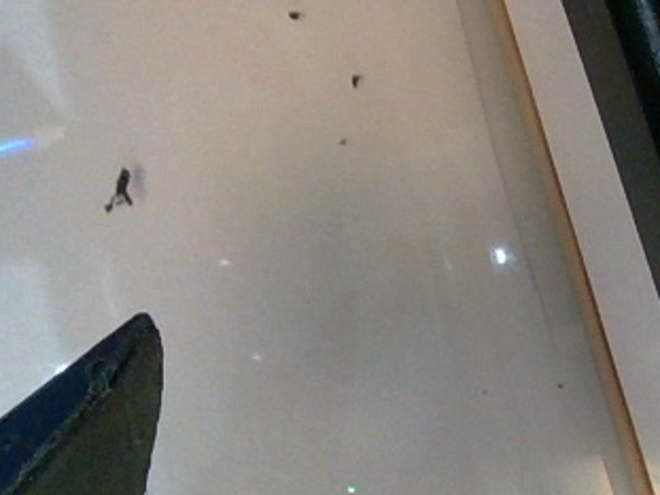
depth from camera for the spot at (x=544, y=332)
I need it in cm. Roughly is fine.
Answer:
About 26 centimeters.
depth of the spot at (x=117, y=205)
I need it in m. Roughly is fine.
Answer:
About 0.25 meters.
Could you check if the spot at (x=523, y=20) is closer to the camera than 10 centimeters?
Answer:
No.
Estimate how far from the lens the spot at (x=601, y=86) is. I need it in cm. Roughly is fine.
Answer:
About 10 centimeters.
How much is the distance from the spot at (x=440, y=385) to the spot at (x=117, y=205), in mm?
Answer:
About 108 millimeters.
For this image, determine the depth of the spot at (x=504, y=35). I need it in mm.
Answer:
About 264 millimeters.
